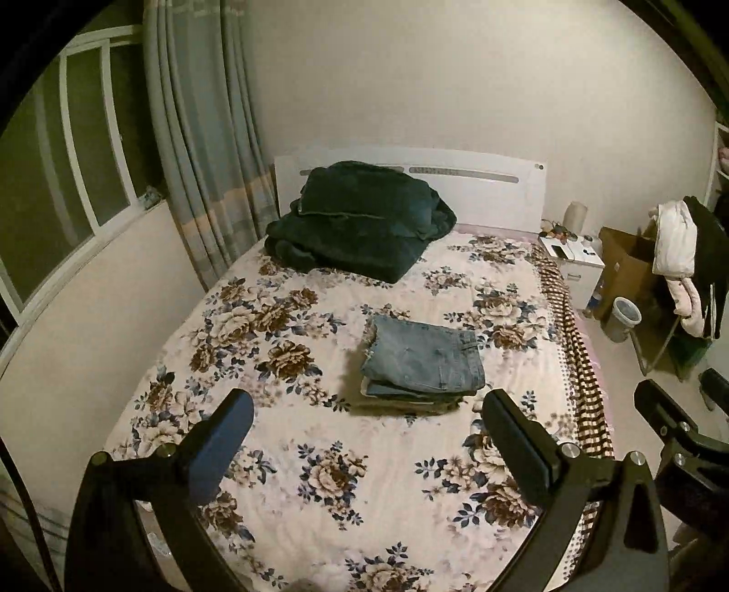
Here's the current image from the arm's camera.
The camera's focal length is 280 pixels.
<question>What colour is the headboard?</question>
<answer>The headboard is white.</answer>
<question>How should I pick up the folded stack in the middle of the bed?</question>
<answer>Support the stack from underneath and keep it level so the layers don't slide or unfold.</answer>
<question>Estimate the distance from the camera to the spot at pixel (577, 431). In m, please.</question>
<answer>About 0.61 m.</answer>
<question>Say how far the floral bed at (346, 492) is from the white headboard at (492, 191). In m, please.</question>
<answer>About 1.72 m.</answer>
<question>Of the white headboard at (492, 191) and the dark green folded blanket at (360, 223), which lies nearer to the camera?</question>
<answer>The dark green folded blanket.</answer>
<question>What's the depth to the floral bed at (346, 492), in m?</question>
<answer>About 0.59 m.</answer>
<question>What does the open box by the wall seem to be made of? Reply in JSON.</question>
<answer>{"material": "cardboard"}</answer>
